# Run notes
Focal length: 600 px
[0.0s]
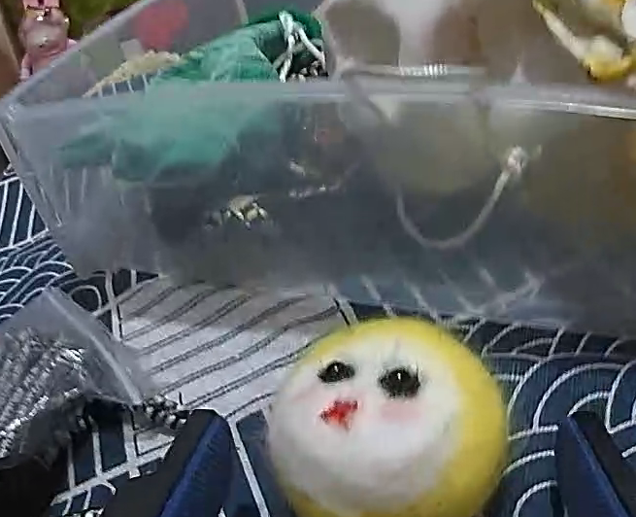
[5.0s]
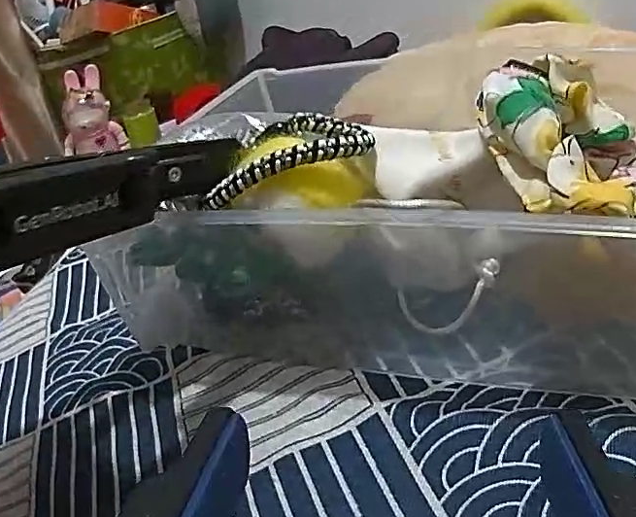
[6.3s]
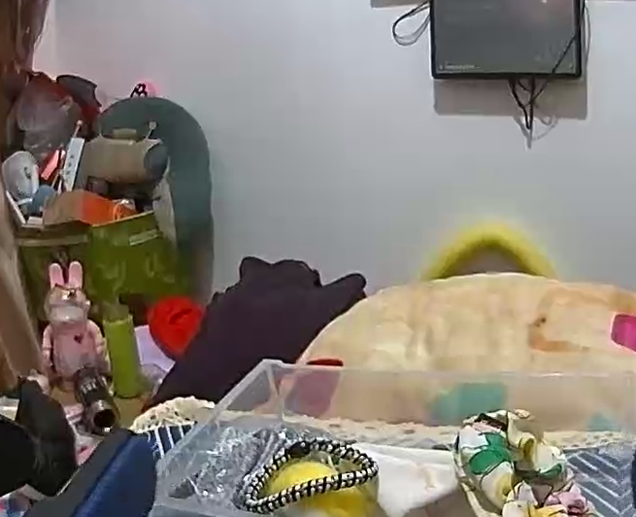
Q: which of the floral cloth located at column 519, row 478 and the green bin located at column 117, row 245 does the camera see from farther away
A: green bin
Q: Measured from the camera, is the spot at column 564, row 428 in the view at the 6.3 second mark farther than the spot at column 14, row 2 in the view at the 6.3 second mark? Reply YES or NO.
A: NO
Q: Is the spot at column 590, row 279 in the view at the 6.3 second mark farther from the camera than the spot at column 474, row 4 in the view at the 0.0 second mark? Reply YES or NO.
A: YES
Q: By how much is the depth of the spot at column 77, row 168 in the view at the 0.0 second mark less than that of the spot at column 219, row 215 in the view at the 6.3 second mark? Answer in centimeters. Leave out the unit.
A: 179.8
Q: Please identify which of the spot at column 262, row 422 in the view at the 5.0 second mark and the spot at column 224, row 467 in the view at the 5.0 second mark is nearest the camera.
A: spot at column 224, row 467 in the view at the 5.0 second mark
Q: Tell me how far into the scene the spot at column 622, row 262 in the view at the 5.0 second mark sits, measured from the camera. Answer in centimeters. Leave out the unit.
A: 14.6
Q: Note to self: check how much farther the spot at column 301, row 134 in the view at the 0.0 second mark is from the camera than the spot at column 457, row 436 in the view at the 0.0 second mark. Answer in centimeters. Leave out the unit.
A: 3.6
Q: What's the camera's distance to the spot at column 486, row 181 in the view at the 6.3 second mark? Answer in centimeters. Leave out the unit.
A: 158.6
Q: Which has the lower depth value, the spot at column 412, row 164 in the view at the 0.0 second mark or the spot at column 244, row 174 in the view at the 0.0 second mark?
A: spot at column 412, row 164 in the view at the 0.0 second mark
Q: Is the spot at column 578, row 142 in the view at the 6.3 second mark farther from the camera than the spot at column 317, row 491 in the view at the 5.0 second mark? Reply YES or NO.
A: YES
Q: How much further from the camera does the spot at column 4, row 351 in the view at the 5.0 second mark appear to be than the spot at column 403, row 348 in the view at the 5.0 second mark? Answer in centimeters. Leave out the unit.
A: 11.2
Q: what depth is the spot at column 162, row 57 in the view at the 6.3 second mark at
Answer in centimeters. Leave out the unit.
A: 193.3
